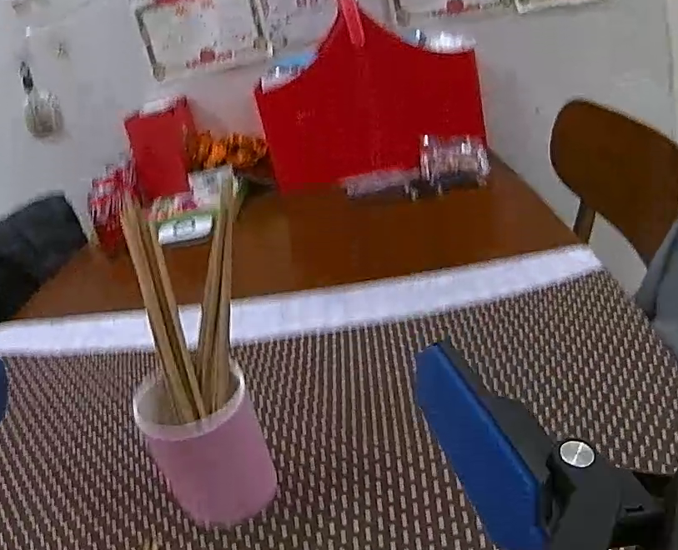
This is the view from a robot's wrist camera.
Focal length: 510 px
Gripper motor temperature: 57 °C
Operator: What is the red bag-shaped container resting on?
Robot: It is resting on the brown wooden table.
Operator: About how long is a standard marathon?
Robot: About 42.2 kilometres
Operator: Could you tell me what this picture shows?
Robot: A robot gripper is near a pink cup of wooden sticks on a woven mat, with a red container and other items on a wooden table behind it.
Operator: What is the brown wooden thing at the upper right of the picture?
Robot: The back of a chair
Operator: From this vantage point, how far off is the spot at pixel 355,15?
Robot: 76.6cm
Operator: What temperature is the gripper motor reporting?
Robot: 57 °C
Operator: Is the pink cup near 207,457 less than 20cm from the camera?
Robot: Nope
